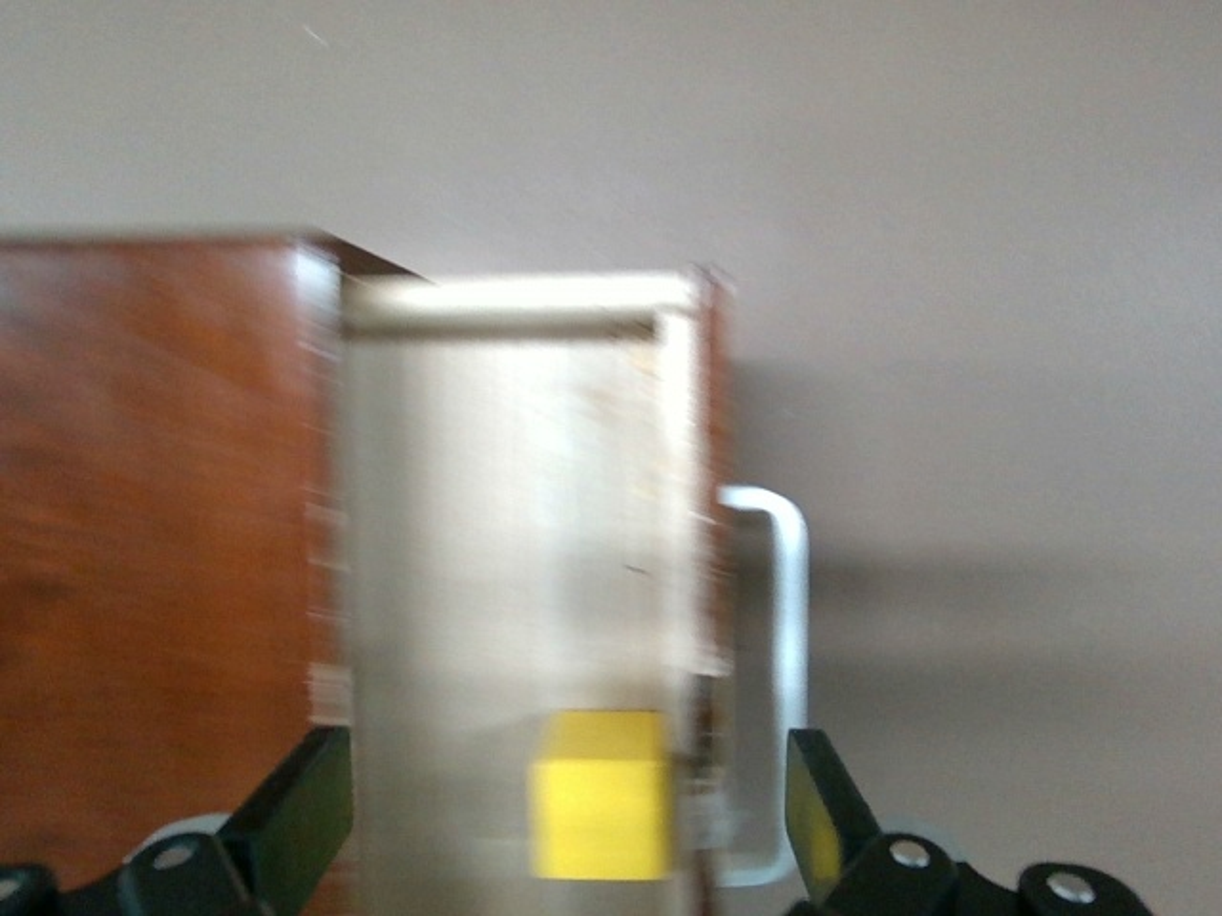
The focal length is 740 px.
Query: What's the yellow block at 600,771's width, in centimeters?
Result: 5.3
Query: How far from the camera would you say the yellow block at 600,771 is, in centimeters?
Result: 28.0
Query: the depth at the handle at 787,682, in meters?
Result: 0.443
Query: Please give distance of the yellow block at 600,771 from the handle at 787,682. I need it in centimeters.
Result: 19.7
